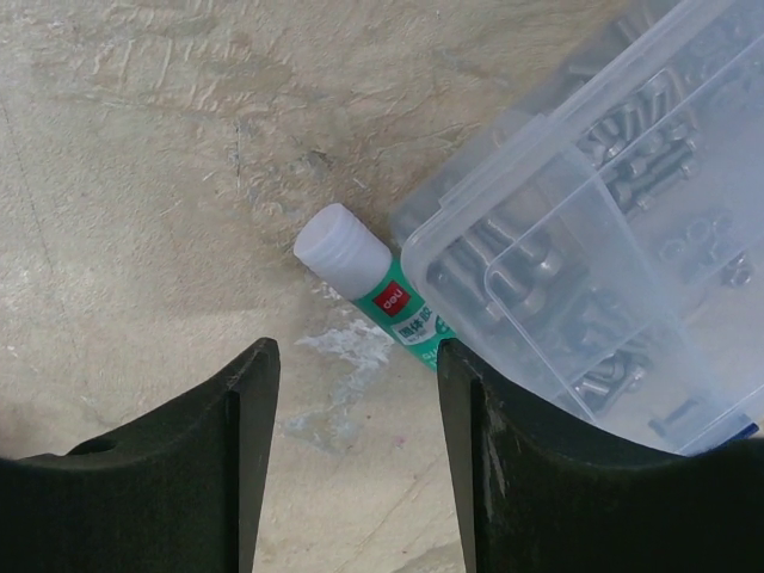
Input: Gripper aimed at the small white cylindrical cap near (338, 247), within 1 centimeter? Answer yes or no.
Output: no
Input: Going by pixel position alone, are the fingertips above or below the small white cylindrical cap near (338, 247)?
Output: below
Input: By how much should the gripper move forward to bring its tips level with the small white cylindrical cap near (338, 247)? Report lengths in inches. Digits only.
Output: 1.0
